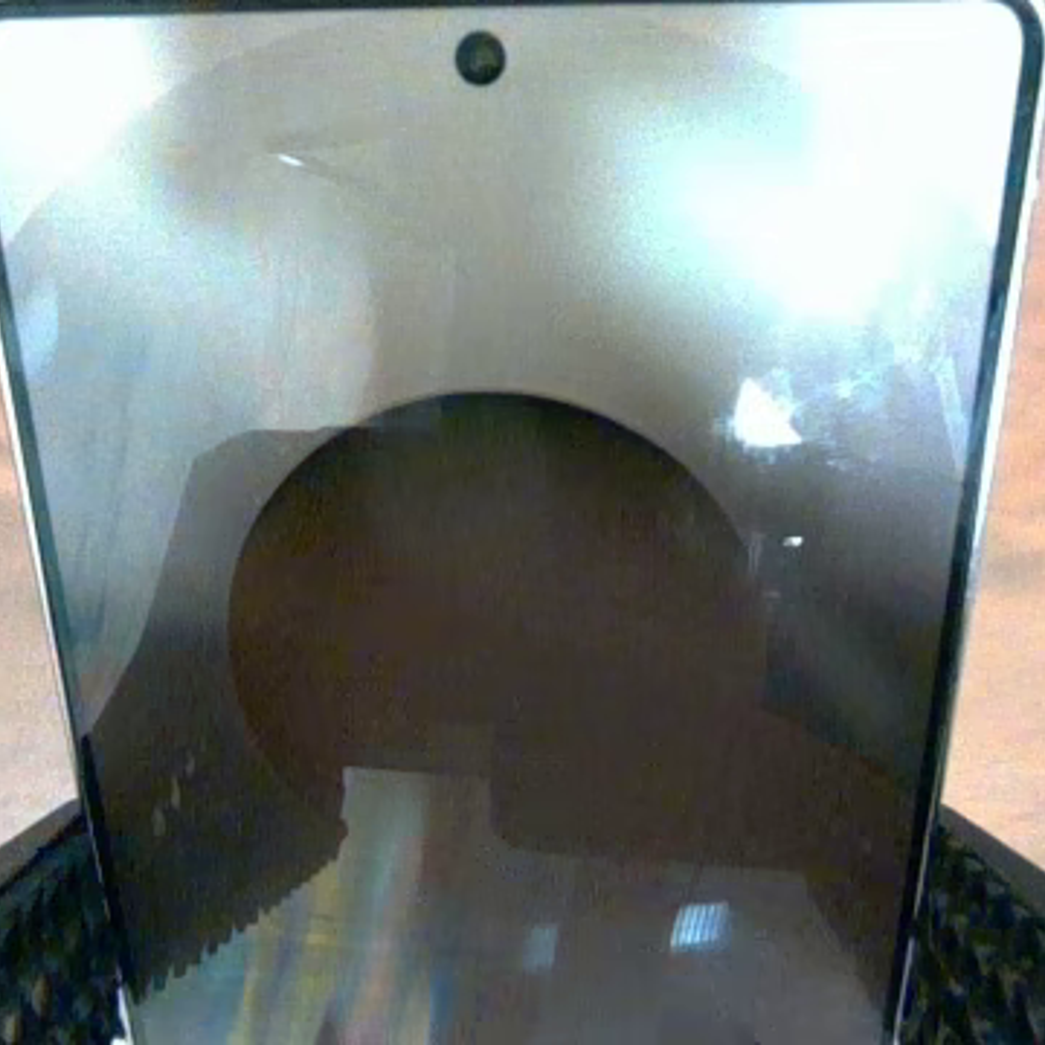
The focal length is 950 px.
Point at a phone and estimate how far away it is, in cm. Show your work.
Pixel: (506, 291)
Endpoints: (30, 521), (979, 521)
Size in pixels = 979 − 30 = 949 px
True size ≈ 7.6 cm
Distance = focal length × true size ÷ size in pixels = 950 × 7.6 ÷ 949 = 7.6 cm
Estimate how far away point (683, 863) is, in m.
0.084
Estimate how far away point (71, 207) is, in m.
0.069
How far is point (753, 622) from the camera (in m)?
0.077
